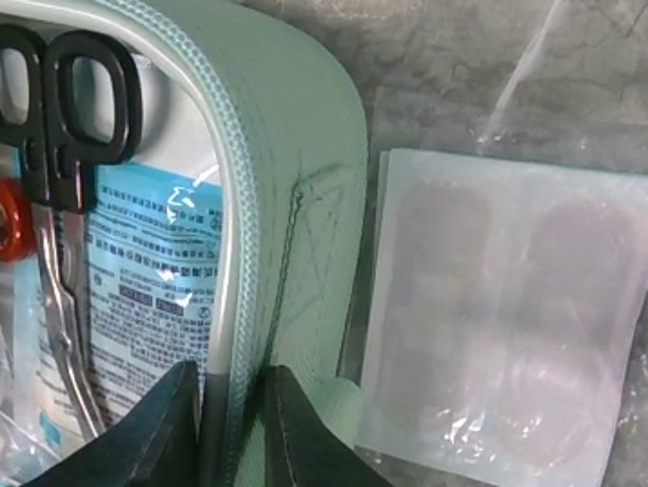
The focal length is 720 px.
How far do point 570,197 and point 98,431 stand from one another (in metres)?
0.15

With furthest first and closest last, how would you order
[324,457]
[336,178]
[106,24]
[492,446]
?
1. [492,446]
2. [336,178]
3. [106,24]
4. [324,457]

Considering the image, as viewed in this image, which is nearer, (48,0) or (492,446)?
(48,0)

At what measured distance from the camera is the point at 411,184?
190mm

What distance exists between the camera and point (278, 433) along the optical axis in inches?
4.06

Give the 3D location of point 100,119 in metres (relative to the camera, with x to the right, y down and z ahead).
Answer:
(-0.057, -0.032, 0.181)

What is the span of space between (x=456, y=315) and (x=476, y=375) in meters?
0.02

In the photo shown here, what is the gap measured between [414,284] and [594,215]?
0.156 feet

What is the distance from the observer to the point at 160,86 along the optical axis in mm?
173

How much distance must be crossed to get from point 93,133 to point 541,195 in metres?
0.11

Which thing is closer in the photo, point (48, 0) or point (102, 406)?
point (48, 0)

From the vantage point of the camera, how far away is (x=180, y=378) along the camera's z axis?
0.13m

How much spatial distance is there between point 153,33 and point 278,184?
0.104 feet

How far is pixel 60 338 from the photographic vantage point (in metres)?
0.21

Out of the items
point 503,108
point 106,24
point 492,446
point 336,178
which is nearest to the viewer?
point 106,24

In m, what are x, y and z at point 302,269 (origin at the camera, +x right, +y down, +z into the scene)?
(-0.005, 0.005, 0.143)

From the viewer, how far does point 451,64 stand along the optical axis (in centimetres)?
18.0

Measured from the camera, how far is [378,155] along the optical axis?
0.625ft

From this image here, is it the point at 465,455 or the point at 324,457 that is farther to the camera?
the point at 465,455

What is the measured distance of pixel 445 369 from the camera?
20.0 centimetres

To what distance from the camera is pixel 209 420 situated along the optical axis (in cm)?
12.8

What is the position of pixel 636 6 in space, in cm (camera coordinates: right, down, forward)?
(6.8, -5.2, 16.6)

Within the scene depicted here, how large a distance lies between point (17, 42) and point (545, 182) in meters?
0.14
